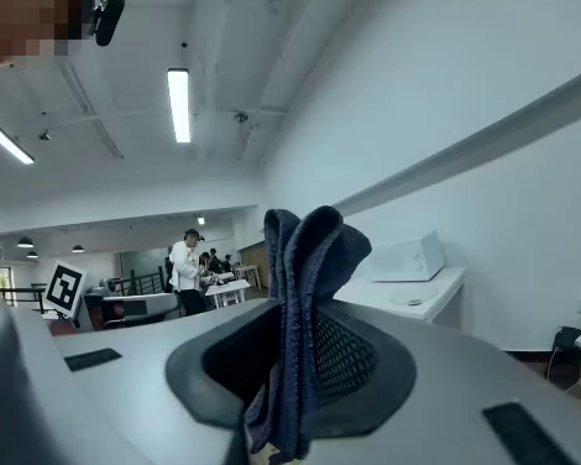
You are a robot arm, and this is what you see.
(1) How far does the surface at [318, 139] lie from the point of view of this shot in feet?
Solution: 6.5 ft.
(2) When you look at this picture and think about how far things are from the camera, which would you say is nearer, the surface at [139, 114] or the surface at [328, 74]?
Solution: The surface at [328, 74].
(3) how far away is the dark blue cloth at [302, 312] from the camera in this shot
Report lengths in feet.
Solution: 0.3 ft.
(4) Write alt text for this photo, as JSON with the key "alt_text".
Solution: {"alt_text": "Wrist-camera view of a gripper holding a folded dark blue cloth in a white-walled room, with people standing at tables in the background."}
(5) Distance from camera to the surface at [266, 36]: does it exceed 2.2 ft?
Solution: Yes.
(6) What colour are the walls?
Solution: White
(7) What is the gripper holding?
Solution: It is holding a folded dark blue cloth.
